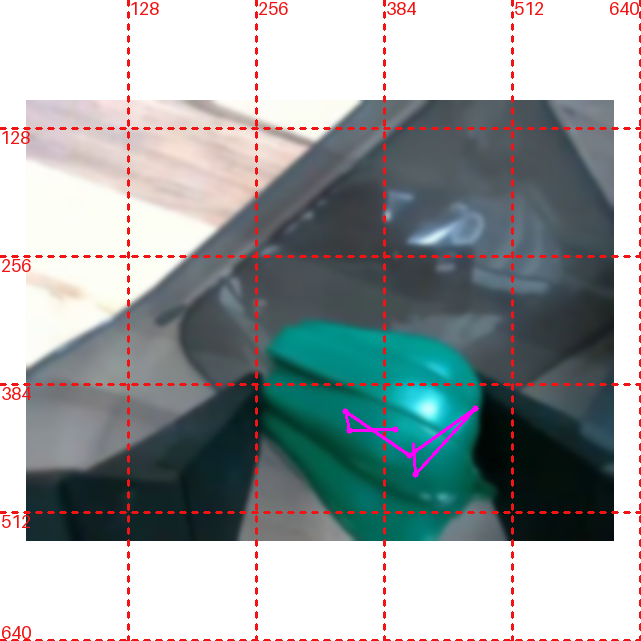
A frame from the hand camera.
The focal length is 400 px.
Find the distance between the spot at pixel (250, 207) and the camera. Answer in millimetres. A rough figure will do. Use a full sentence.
The camera is separated from the spot at pixel (250, 207) by 161 mm.
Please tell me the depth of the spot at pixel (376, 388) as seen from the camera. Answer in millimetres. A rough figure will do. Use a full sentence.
The camera's distance to the spot at pixel (376, 388) comes out to 84 mm.
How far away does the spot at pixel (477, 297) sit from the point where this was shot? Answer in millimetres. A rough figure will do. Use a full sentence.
Along the camera's viewing axis, the spot at pixel (477, 297) is 166 mm out.
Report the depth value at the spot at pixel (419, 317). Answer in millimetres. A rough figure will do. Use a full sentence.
Along the camera's viewing axis, the spot at pixel (419, 317) is 169 mm out.
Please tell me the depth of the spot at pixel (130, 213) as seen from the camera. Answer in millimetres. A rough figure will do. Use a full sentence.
The camera is separated from the spot at pixel (130, 213) by 163 mm.
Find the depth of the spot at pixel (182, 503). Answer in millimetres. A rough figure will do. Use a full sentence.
From the viewpoint of this photo, the spot at pixel (182, 503) is 60 mm away.
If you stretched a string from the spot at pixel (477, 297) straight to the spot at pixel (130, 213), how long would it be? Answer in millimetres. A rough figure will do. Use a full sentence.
The distance of the spot at pixel (477, 297) from the spot at pixel (130, 213) is about 147 mm.
